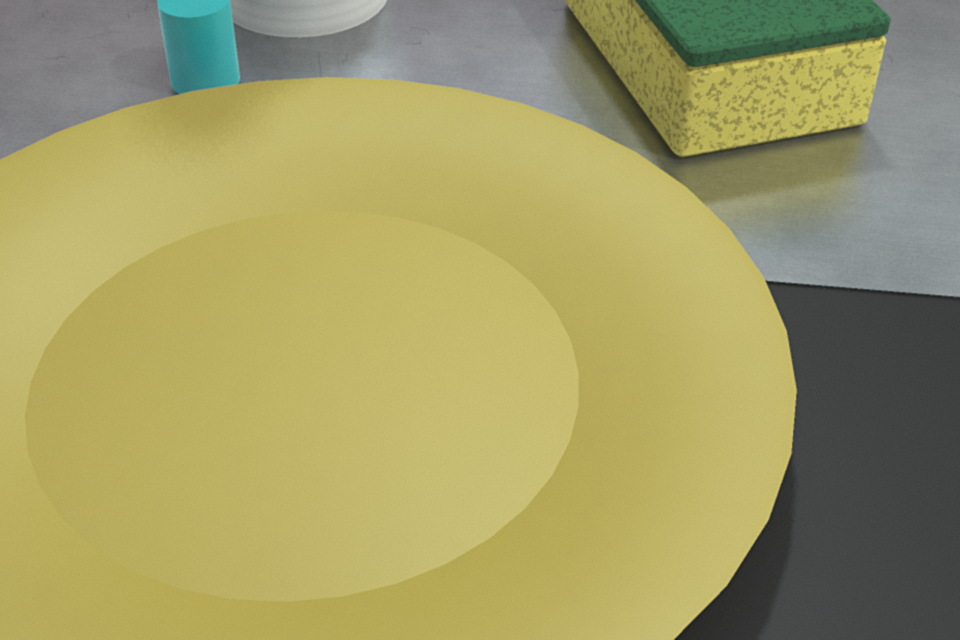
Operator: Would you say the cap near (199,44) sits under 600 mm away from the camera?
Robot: Yep.
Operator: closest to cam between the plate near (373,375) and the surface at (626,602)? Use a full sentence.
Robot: In the depth comparison of the plate near (373,375) and the surface at (626,602), the closer one is the surface at (626,602).
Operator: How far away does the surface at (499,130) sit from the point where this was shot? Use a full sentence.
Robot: In camera coordinates, the surface at (499,130) has a depth of 395 mm.
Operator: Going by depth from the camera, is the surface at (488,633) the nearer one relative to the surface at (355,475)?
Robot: Yep.
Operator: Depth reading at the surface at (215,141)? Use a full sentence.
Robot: From the lens, the surface at (215,141) is about 394 mm away.
